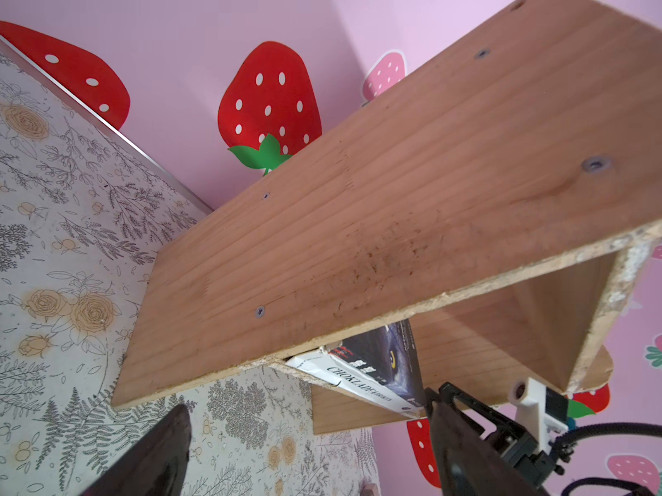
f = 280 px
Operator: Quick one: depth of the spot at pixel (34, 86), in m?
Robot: 0.326 m
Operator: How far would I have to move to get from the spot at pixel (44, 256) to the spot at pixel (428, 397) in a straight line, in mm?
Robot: 463 mm
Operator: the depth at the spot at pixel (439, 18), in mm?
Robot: 387 mm
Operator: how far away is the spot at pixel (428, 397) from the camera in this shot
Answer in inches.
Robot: 13.9 in
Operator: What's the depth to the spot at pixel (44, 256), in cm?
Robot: 27.0 cm
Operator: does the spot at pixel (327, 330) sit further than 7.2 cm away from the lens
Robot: yes
